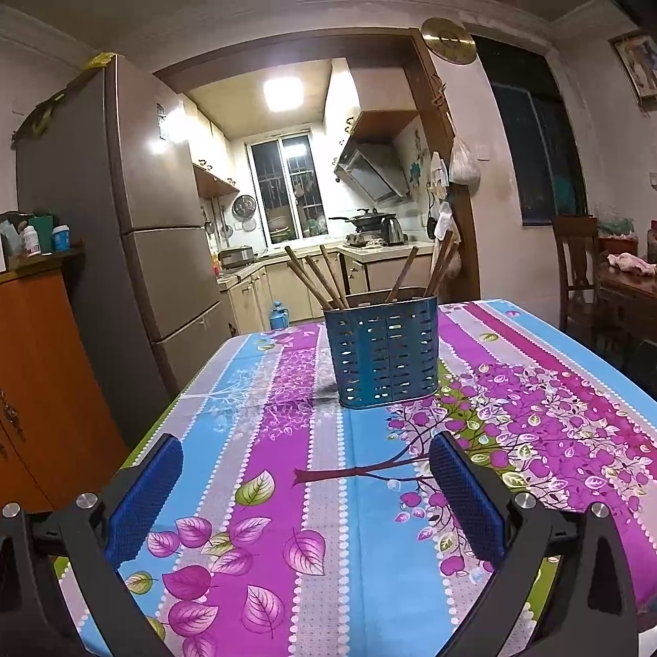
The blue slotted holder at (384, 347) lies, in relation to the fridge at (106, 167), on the right side of it in the image.
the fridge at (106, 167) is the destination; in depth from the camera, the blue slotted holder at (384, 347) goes farther
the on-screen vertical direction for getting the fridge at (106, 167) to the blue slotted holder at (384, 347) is down
